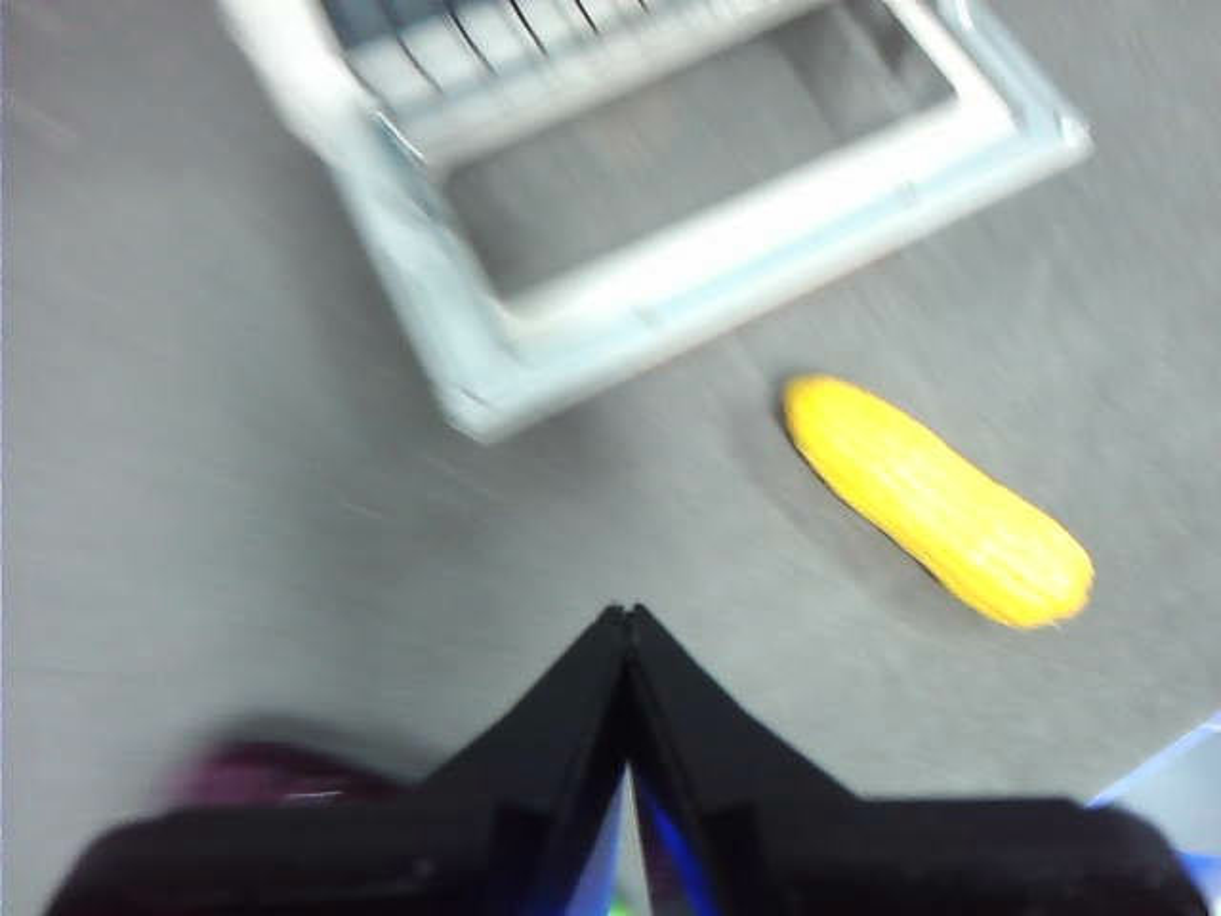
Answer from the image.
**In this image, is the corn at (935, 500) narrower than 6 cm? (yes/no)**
Yes

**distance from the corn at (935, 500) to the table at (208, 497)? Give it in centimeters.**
About 29.1 cm

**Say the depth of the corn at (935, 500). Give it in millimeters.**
About 327 mm

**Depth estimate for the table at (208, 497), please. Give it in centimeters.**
About 36.0 cm

